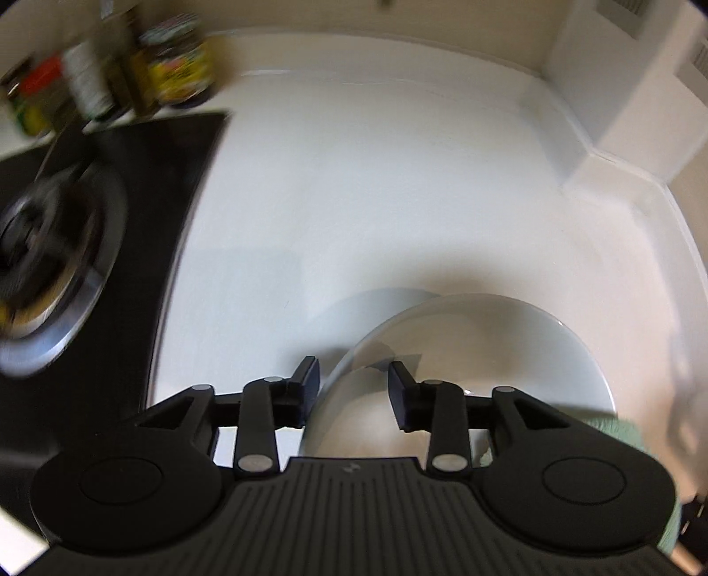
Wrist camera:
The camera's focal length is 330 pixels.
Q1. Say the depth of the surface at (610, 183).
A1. Roughly 10.7in from the viewpoint.

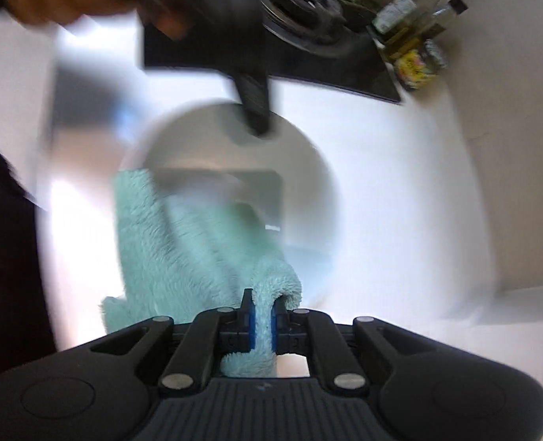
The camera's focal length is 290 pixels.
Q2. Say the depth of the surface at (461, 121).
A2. Roughly 17.7in from the viewpoint.

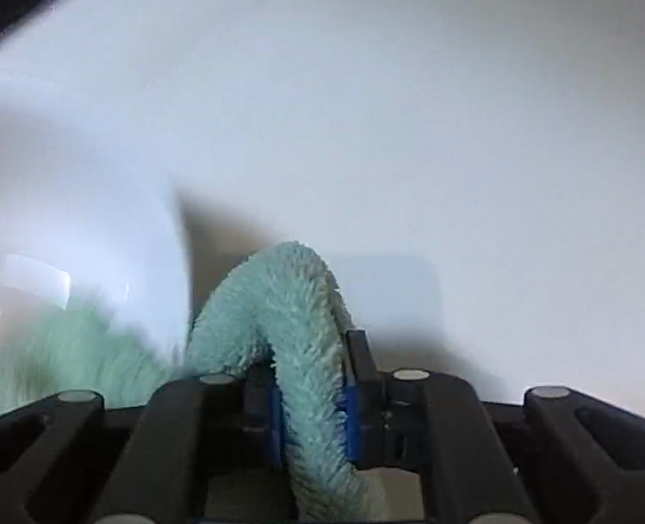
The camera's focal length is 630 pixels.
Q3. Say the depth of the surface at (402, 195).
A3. Roughly 11.3in from the viewpoint.

